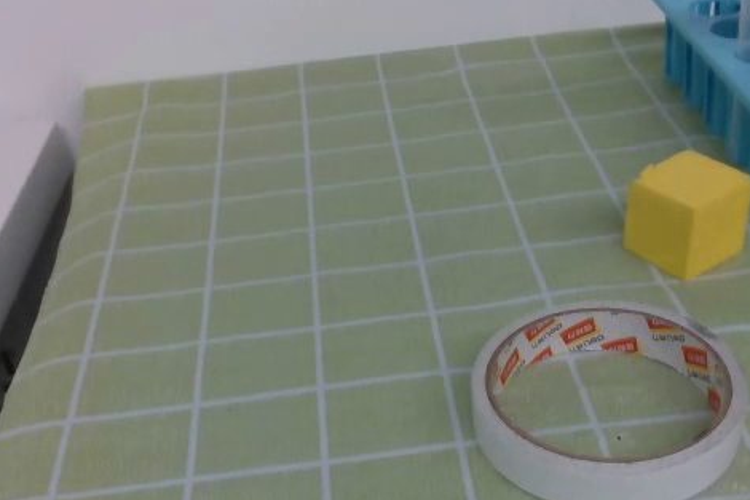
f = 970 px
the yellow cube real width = 0.05 metres.
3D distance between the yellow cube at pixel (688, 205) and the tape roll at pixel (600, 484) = 0.14 metres.
